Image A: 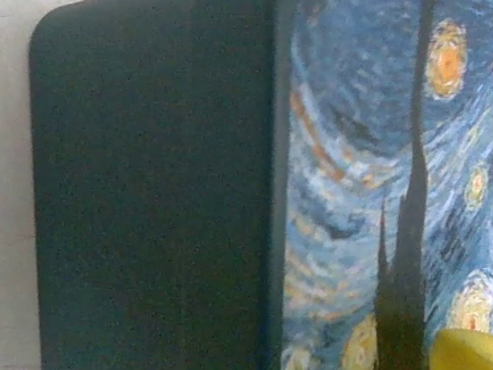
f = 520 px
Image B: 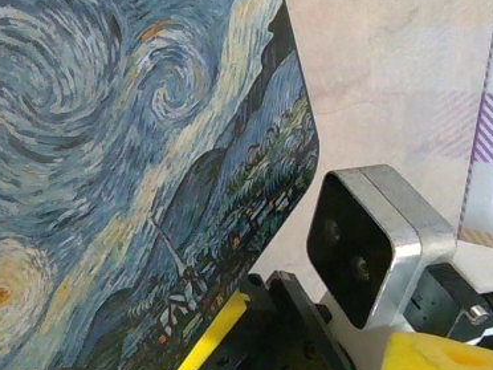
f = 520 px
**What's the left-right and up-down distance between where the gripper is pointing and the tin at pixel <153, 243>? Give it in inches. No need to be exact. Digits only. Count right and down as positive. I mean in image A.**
[+0, -1]

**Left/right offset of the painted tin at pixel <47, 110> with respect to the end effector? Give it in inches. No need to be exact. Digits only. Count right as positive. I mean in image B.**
-1

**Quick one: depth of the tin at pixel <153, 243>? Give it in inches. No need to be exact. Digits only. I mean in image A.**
3

